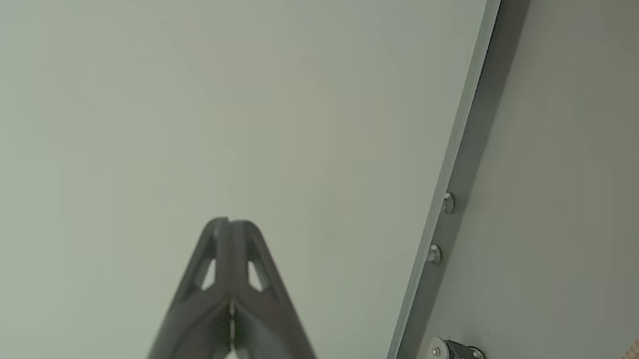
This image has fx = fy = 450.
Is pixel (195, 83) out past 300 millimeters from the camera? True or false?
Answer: true
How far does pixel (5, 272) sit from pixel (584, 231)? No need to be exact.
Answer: approx. 82 centimeters
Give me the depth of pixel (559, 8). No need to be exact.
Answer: approx. 66 centimeters
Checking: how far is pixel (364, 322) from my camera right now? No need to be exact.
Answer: approx. 89 centimeters
